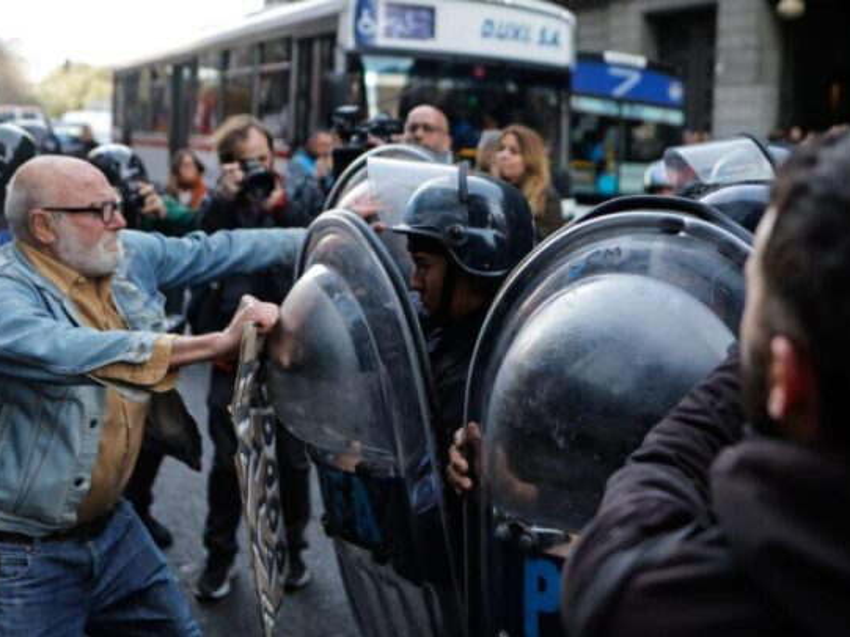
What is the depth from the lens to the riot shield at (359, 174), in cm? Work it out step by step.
Opposite edges: (323, 207), (437, 155)
Actual size parallel to the image plane: about 36.6 cm
Size in the image = sqrt((437 - 323)^2 + (207 - 155)^2) = 125 px
Focal length: about 1260 px
Depth = focal length * actual size / size in the image = 1260 * 36.6 / 125 = 368.9 cm
